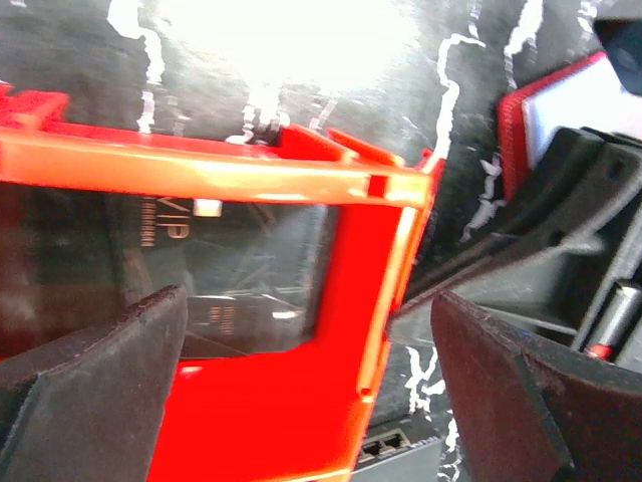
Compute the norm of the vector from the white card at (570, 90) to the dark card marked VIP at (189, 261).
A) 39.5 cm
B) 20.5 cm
B)
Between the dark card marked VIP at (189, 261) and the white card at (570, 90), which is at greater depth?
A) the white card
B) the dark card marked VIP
A)
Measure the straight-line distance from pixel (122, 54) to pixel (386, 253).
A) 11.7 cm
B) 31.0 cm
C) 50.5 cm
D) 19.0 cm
A)
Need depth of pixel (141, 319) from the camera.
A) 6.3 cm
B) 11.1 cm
B)
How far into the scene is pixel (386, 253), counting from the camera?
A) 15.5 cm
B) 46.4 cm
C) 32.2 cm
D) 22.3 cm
A)
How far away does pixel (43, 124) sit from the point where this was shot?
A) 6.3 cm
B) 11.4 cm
B)
